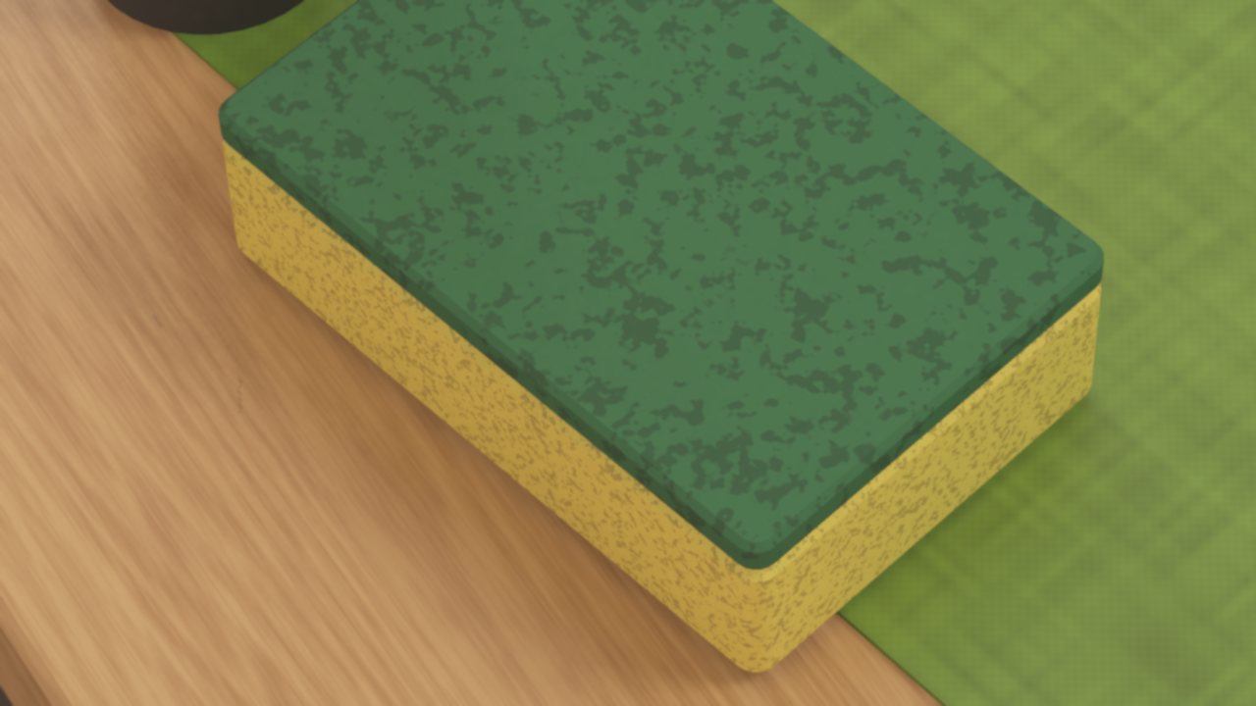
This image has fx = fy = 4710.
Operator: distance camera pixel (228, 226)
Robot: 0.69 m.
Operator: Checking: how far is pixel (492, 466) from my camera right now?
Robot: 0.66 m.
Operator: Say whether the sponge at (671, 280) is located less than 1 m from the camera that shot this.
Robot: Yes.
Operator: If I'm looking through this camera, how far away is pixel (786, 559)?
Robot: 0.62 m.
